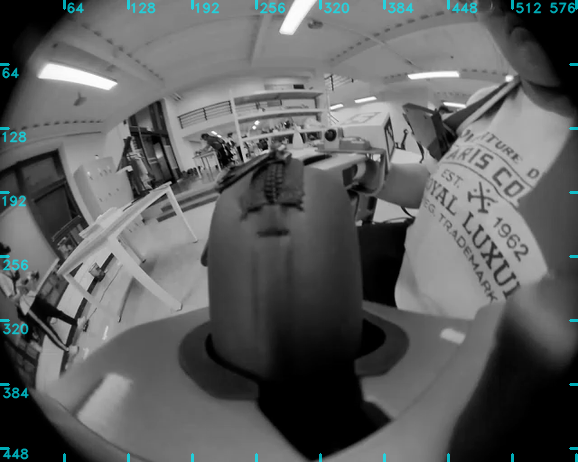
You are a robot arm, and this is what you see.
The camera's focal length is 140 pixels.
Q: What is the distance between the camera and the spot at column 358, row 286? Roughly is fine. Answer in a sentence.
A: The depth is 53 mm.
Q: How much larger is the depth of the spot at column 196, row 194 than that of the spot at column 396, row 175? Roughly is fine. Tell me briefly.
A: Approximately 2028 mm.
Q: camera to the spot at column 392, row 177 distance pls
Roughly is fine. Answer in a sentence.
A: The camera is 222 mm from the spot at column 392, row 177.
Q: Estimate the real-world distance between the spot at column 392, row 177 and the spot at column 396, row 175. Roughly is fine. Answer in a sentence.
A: My estimate is 12 mm.
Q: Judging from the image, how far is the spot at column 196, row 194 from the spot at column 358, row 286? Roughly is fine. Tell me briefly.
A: 2966 mm or so.
